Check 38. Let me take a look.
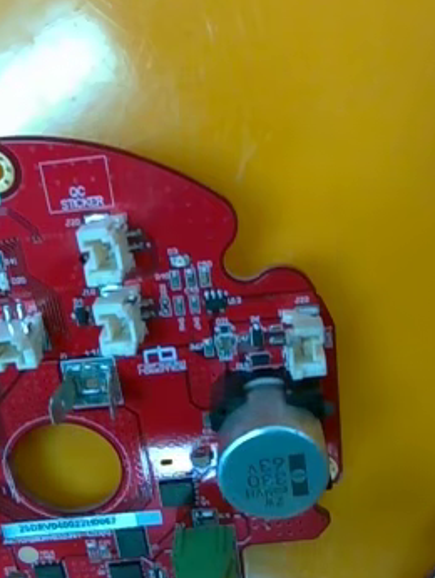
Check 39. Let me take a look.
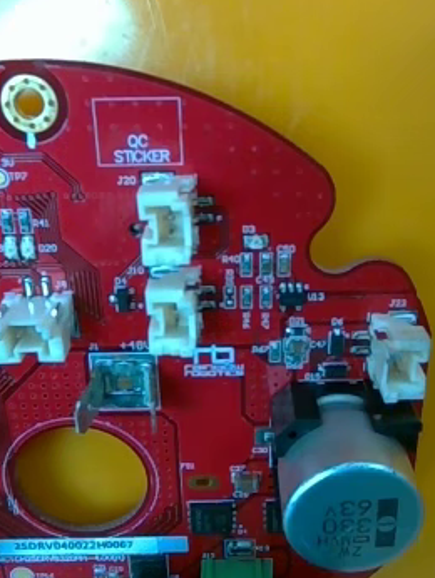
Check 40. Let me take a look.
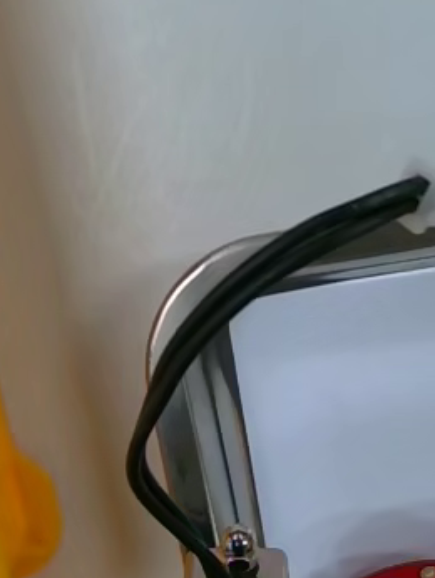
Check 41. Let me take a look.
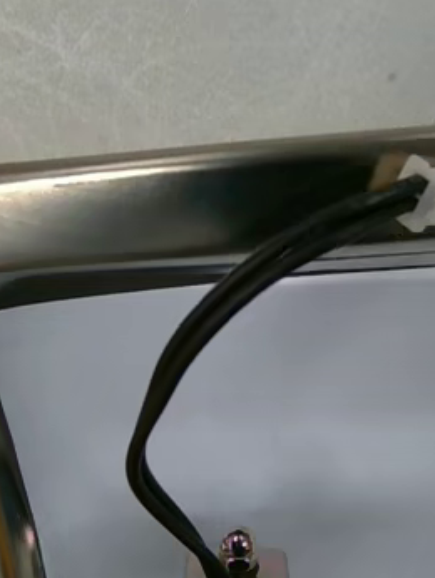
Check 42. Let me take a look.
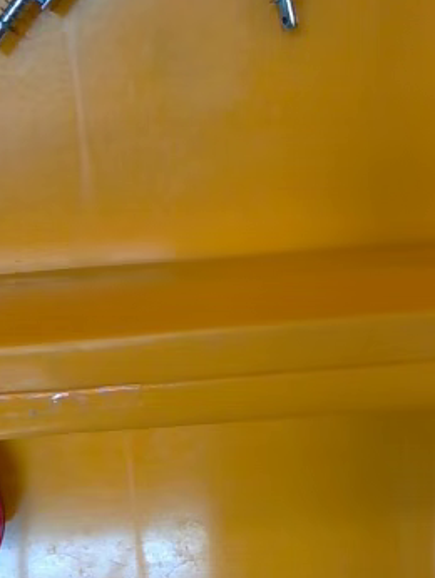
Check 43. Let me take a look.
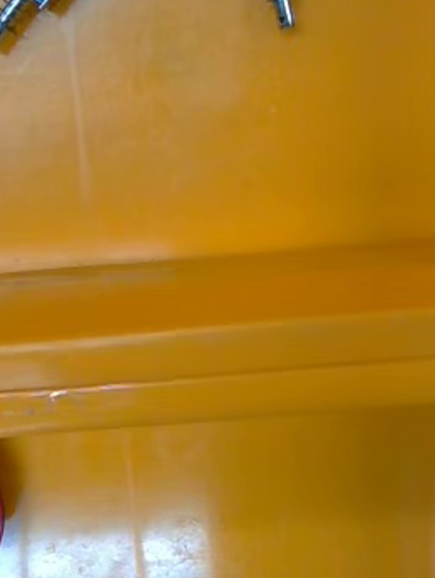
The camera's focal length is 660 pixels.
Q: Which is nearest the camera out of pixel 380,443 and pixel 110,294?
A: Should be pixel 110,294.
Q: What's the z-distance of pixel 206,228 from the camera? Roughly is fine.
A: The camera is 24 cm from pixel 206,228.
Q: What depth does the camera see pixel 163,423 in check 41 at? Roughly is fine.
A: Around 11 cm.
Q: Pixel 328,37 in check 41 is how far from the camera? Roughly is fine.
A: I'd say 9 cm.
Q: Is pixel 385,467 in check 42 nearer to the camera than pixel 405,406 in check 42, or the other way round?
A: Pixel 405,406 in check 42, it seems.
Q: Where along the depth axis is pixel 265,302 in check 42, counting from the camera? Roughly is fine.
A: Its depth is about 19 cm.
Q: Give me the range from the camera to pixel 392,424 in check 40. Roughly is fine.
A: I'd say 22 cm.
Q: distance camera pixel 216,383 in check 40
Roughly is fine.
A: The camera is 21 cm from pixel 216,383 in check 40.
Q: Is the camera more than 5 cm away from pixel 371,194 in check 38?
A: Yes.
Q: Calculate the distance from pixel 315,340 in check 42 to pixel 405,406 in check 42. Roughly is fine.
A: Somewhere around 3 cm.
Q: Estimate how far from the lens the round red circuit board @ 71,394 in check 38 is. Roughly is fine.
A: It's 10 cm away.
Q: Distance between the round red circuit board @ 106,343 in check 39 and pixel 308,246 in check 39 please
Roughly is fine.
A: Roughly 3 cm in a straight line.
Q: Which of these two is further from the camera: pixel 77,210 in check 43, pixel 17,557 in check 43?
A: Pixel 17,557 in check 43 is more distant.
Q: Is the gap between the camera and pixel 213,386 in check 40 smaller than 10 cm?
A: No.
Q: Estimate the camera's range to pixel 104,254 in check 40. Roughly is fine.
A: Depth: 22 cm.
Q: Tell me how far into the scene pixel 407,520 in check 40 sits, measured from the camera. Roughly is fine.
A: Pixel 407,520 in check 40 sits about 23 cm away.
